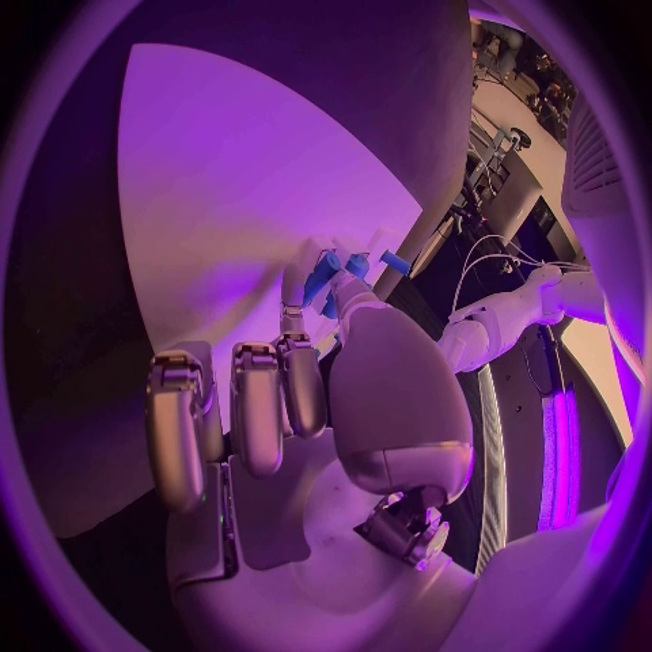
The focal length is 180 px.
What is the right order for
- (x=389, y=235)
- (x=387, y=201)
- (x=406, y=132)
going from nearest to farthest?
(x=406, y=132)
(x=387, y=201)
(x=389, y=235)

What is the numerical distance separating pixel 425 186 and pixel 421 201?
32 millimetres

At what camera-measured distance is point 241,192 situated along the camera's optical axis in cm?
7.0

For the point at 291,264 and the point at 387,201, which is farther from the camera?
the point at 387,201

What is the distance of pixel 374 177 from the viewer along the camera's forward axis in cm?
13.1

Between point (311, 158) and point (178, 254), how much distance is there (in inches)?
3.02

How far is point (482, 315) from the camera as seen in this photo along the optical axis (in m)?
0.315

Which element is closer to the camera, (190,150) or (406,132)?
(190,150)

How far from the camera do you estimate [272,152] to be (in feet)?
0.219

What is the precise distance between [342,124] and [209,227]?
0.083 metres

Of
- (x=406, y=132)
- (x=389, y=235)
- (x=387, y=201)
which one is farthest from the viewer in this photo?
(x=389, y=235)

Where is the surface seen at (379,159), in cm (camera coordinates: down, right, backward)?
(-10.5, 4.7, -11.9)

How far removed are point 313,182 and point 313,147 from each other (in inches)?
0.73

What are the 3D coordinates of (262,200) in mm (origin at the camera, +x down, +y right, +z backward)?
(-50, -29, -81)

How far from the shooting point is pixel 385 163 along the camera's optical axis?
12.7cm

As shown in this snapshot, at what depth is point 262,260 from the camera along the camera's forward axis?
109 millimetres

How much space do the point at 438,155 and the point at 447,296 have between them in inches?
88.56

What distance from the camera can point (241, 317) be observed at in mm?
128

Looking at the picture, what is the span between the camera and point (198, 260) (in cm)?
7.5

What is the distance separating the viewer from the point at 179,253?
0.065 meters

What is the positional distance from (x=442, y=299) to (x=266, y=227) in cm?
244.2

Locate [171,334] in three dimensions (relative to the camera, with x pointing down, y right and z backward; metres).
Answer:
(0.005, -0.087, -0.086)

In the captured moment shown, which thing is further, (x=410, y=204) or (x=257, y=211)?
(x=410, y=204)
